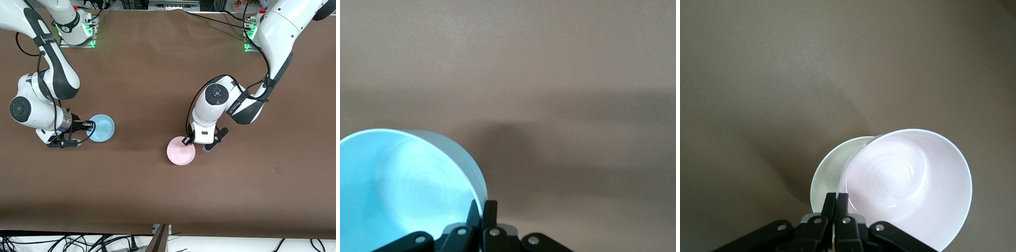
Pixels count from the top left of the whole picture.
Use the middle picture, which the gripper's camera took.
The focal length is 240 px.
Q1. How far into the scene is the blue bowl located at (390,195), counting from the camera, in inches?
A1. I'd say 7.3 in.

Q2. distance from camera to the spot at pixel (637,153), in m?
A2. It's 0.244 m away.

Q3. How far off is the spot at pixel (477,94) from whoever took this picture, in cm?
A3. It's roughly 25.6 cm from the lens.

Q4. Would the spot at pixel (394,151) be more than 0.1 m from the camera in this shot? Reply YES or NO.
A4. YES

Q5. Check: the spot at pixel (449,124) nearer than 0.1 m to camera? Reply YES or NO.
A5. NO

